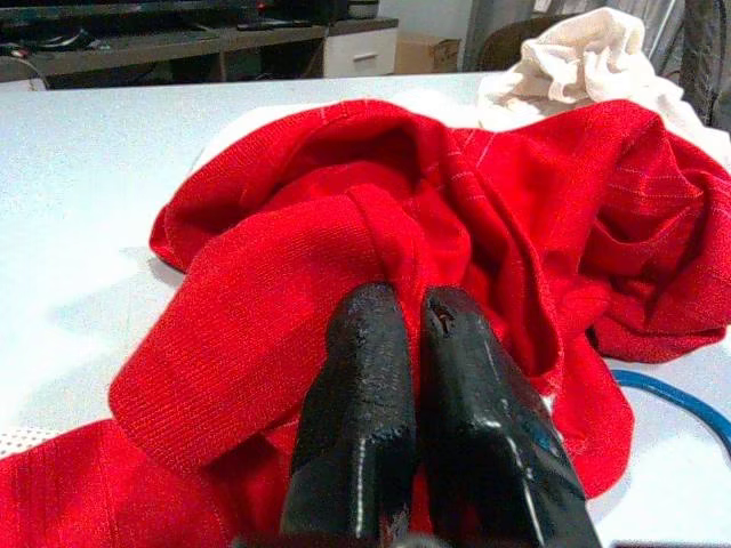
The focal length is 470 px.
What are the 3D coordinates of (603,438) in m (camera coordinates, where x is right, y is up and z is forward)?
(0.079, -0.056, 0.157)

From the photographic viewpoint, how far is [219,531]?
0.113m

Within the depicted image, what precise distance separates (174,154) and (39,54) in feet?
3.135

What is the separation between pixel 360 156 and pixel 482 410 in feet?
0.364

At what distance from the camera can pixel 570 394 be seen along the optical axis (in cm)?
16.5

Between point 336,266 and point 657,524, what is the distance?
0.451 feet

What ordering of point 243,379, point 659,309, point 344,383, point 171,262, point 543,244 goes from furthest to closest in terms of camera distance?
point 171,262, point 659,309, point 543,244, point 243,379, point 344,383

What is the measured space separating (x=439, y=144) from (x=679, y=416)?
14.7 centimetres

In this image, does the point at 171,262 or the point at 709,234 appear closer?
the point at 709,234

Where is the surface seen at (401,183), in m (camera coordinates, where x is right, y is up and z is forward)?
(0.010, 0.029, 0.149)

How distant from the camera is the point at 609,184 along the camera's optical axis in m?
0.180

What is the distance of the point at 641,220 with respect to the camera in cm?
18.1

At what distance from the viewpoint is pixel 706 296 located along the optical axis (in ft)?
0.575

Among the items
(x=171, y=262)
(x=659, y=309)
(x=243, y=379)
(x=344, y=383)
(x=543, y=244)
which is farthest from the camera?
(x=171, y=262)

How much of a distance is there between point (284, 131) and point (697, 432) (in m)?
0.191

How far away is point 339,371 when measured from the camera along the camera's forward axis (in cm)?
6.8

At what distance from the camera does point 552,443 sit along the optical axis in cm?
6.1

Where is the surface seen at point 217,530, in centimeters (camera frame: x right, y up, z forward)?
(-3.7, -6.2, 11.3)

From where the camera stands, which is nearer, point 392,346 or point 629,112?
point 392,346

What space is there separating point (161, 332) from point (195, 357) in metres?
0.011

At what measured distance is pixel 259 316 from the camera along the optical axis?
100mm

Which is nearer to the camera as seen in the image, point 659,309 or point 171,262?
point 659,309

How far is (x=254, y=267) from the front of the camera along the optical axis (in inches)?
4.03
